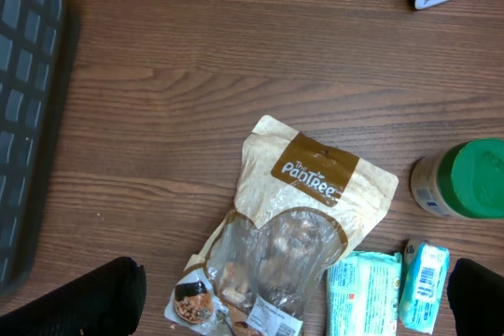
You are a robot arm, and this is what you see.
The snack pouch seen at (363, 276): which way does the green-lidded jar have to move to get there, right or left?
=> Left.
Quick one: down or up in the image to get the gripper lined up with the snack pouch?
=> Down.
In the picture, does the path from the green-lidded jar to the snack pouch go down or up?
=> Down.
